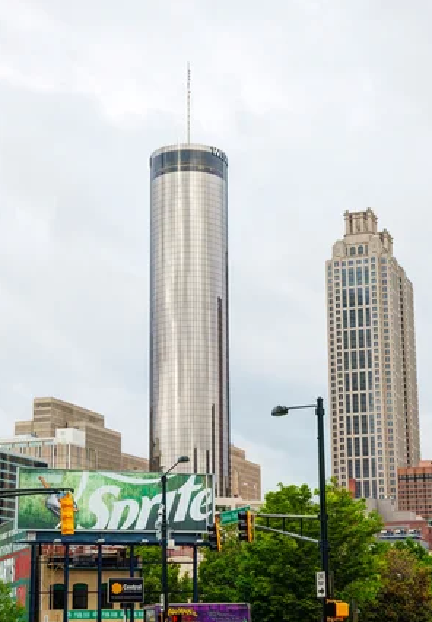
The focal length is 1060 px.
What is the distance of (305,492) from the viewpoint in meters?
77.9

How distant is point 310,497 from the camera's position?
78.3m

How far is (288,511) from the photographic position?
76061 millimetres

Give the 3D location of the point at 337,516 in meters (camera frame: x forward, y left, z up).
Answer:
(76.21, -8.85, -14.93)

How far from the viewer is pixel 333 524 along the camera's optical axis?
75520 millimetres

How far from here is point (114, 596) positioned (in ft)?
200

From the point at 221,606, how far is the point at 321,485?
2709 cm

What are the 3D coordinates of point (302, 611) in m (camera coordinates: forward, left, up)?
(75.33, -6.24, -21.61)

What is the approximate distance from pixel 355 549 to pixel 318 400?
4547cm

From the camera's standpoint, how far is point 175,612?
182 ft

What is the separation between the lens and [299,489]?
3081 inches

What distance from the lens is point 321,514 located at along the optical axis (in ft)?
112

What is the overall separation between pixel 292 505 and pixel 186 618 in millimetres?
20915

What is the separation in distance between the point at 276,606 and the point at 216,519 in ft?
76.6

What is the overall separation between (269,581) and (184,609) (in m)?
20.2

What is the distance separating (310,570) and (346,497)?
6382 mm

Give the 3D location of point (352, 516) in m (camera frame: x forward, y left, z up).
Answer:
(76.62, -9.97, -15.02)

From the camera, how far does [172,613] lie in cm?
5457
